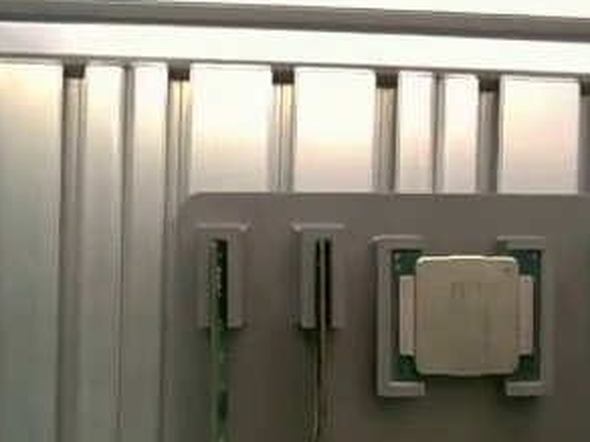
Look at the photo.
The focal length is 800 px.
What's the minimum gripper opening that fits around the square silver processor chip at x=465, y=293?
Around 4 centimetres
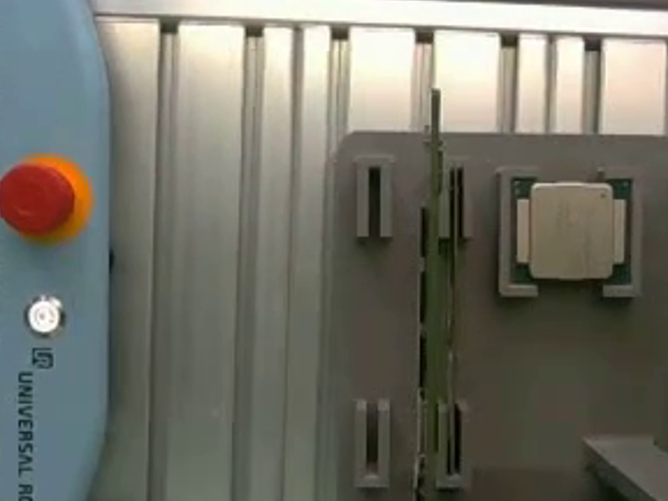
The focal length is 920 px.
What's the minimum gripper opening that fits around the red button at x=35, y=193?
Around 3 centimetres
